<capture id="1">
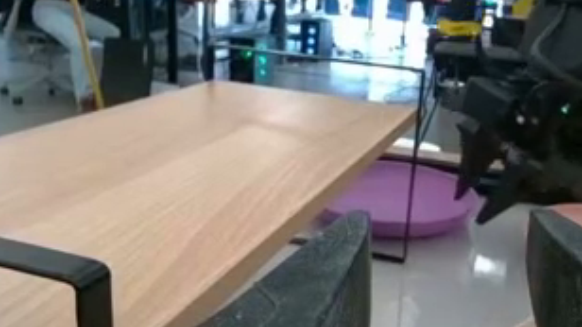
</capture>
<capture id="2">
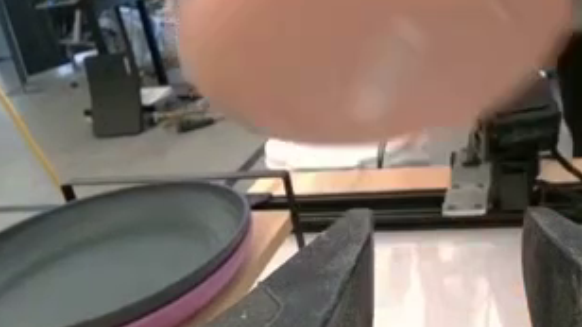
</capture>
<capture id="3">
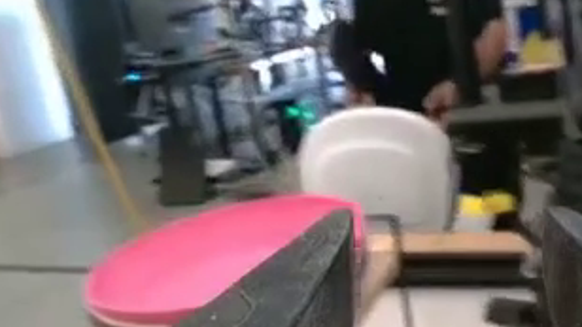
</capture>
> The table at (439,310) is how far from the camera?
Looks like 0.69 metres.
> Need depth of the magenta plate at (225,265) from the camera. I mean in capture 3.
About 0.49 metres.
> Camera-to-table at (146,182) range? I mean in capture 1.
Estimated at 0.29 metres.
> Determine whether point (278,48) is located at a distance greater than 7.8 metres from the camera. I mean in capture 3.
nope
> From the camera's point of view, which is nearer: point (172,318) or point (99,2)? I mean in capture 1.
Point (172,318) is nearer.
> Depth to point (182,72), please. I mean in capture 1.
Depth: 4.43 metres.
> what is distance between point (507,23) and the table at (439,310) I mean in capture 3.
They're about 0.71 metres apart.
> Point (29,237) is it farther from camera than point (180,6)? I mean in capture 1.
nope
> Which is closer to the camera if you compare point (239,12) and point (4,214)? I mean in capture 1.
Point (4,214).
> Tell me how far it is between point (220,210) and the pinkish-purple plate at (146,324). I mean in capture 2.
Straight line: 0.12 metres.
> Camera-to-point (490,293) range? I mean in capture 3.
I'd estimate 0.71 metres.
